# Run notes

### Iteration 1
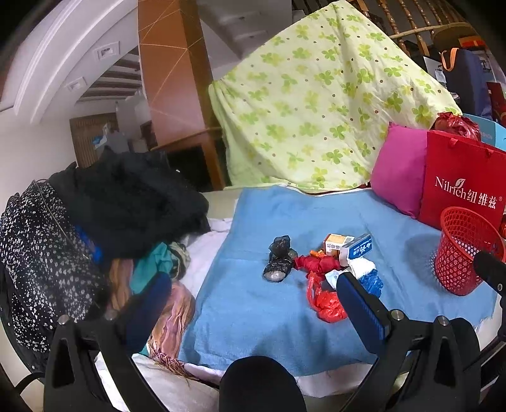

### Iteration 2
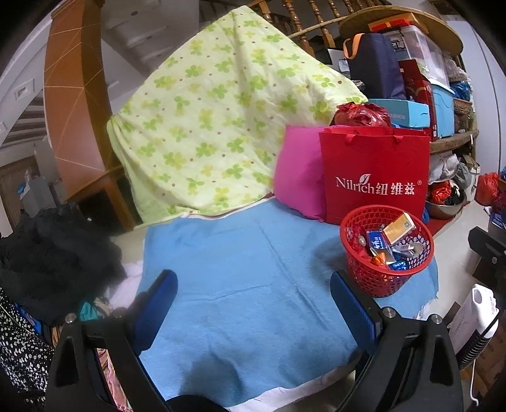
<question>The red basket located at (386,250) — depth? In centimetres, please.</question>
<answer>36.0cm</answer>
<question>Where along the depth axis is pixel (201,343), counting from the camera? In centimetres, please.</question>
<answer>38.9cm</answer>
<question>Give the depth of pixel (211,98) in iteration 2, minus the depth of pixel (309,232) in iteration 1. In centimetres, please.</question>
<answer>36.8cm</answer>
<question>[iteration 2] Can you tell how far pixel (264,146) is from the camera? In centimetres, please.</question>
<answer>110.5cm</answer>
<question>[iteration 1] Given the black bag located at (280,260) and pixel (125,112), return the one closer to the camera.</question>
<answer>The black bag located at (280,260)</answer>
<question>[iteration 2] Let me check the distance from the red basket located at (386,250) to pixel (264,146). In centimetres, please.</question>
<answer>92.8cm</answer>
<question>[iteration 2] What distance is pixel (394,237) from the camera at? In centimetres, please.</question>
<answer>38.8cm</answer>
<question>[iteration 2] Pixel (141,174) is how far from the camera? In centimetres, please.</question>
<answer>104.9cm</answer>
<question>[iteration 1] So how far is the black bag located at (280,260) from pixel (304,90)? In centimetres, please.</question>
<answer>108.1cm</answer>
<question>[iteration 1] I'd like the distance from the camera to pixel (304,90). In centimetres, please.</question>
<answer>101.7cm</answer>
